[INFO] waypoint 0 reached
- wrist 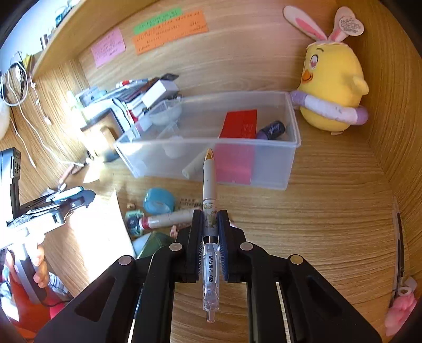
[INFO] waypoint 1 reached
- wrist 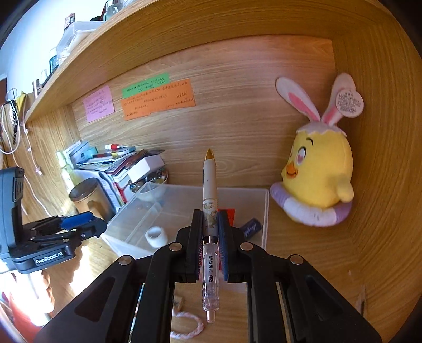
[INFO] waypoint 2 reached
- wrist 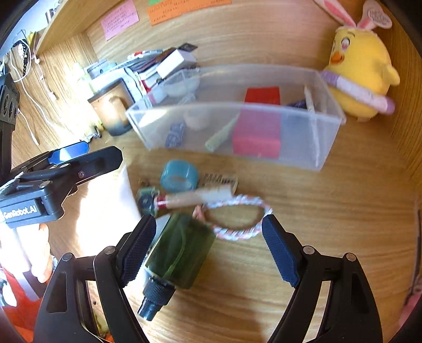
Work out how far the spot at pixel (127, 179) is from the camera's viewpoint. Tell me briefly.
It's about 7 inches away.
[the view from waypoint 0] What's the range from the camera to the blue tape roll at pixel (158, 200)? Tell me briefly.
Looks like 7 inches.
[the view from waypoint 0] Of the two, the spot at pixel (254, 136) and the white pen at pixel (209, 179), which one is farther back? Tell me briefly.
The spot at pixel (254, 136) is further.
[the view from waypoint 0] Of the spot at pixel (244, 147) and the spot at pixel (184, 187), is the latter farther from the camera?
Yep
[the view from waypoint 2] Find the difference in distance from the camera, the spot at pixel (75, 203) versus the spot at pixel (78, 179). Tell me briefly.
The spot at pixel (75, 203) is farther by 6 inches.
